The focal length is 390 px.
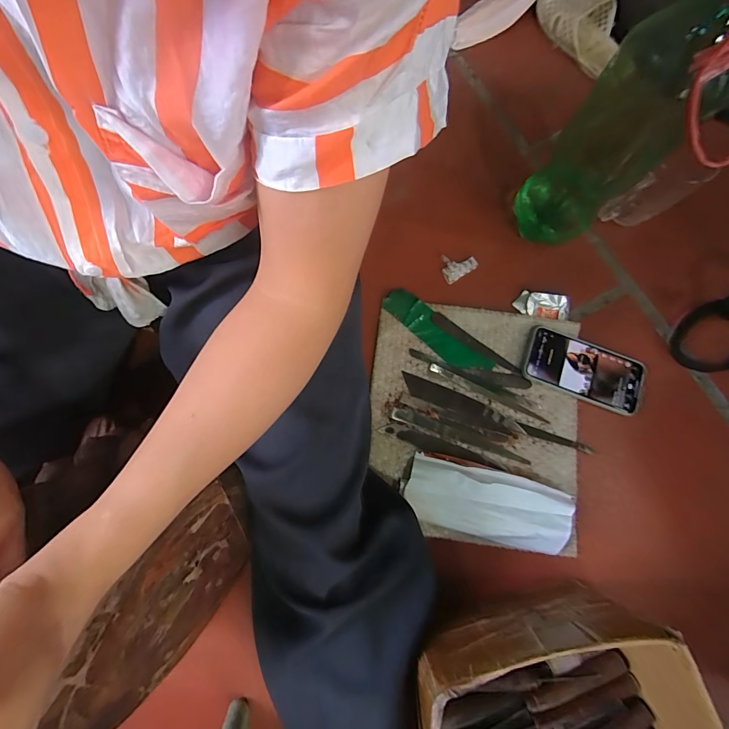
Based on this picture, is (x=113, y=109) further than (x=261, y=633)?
No

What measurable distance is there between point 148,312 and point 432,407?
34.9 centimetres

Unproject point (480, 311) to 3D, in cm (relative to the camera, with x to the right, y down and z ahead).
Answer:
(16.2, -7.4, 54.6)

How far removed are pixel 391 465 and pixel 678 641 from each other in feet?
0.98

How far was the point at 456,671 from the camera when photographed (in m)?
0.34

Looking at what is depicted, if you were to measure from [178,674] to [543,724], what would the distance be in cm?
39.0

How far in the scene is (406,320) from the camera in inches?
21.44

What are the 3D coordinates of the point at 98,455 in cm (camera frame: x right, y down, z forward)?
(-22.0, 7.5, 31.6)

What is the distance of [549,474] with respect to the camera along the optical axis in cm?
50.5

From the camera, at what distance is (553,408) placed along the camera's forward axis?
527 mm

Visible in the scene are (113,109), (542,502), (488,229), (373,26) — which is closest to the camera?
(373,26)

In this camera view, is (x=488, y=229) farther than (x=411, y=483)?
Yes

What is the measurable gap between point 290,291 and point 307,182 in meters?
0.07

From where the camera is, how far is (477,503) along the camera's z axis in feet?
1.58

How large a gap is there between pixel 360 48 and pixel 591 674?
22.02 inches

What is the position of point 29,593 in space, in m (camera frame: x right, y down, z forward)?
(-0.148, 0.101, 0.168)

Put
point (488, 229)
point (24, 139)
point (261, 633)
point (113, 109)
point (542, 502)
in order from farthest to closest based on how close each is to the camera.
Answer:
point (488, 229), point (542, 502), point (261, 633), point (24, 139), point (113, 109)

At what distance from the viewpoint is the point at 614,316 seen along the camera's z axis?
54.8cm

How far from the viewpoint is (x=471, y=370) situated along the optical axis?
0.53 metres

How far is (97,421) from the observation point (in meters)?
0.37

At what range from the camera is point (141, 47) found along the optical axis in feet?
0.49

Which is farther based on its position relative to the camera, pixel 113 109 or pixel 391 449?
pixel 391 449

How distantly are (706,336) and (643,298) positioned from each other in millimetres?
93
